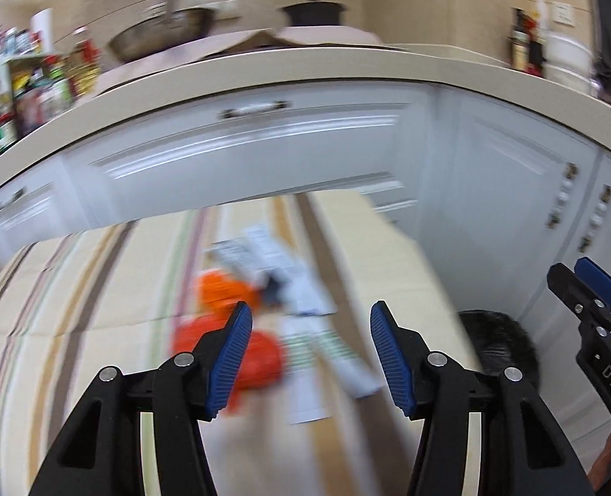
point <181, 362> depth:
74 mm
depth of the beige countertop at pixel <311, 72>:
396 mm
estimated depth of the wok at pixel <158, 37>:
403 mm
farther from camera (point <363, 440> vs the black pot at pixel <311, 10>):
the black pot at pixel <311, 10>
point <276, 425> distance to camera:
153 mm
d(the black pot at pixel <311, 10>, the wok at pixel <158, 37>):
396 mm
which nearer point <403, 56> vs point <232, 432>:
point <232, 432>
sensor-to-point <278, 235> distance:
319 mm
